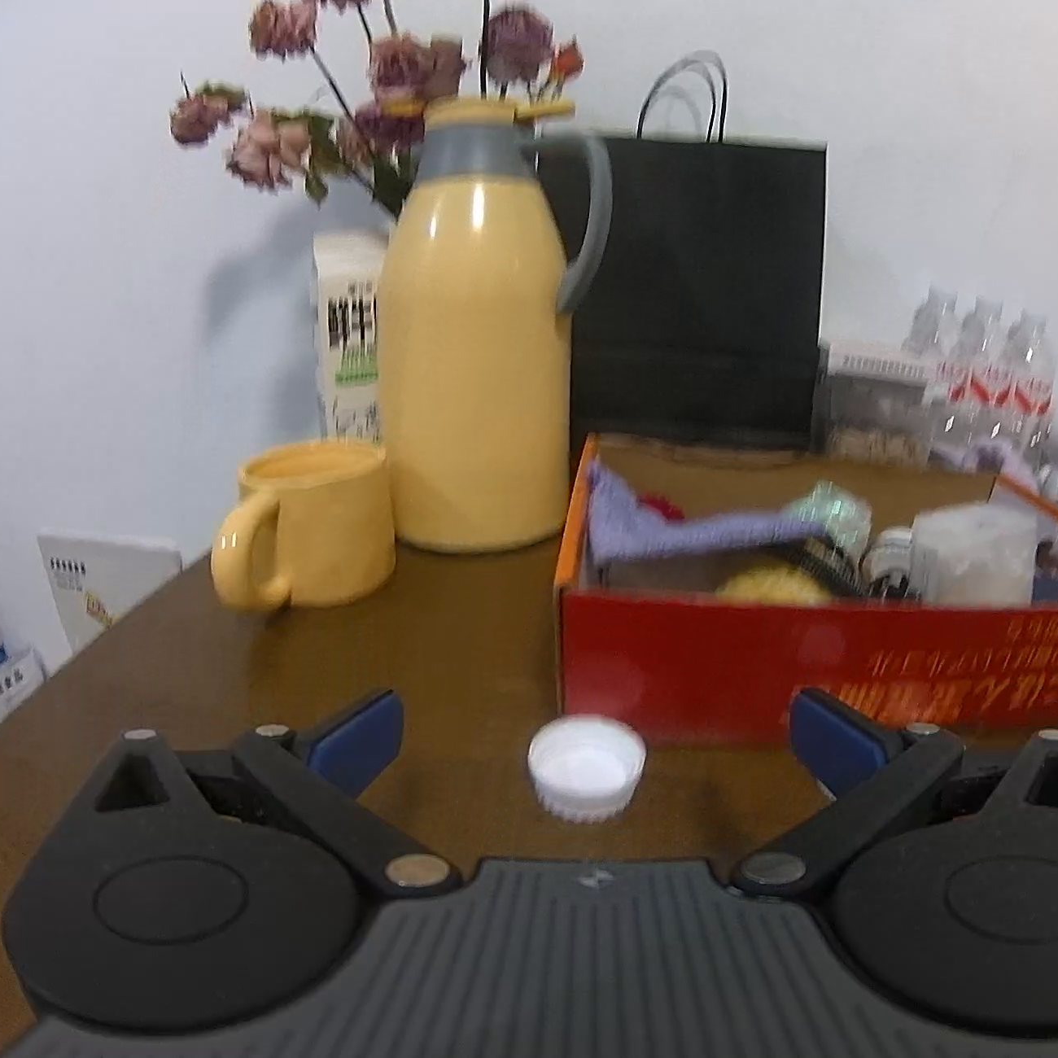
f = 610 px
Prompt: How wide does the hand have to open to take the white bottle cap?
Response: Approximately 4.0 cm.

Prompt: Now find how far the brown counter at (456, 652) is from the white bottle cap at (586, 767).
Response: Somewhere around 11.7 cm.

Prompt: What is the direct line distance between the yellow mug at (309, 530) and the red cardboard box at (846, 660)?
Response: 27.5 cm or so.

Prompt: Which is closest to the camera between the red cardboard box and the brown counter?
Response: The red cardboard box.

Prompt: Order the yellow mug and the white bottle cap by distance to the camera: which is closest?
Response: The white bottle cap, by the look of it.

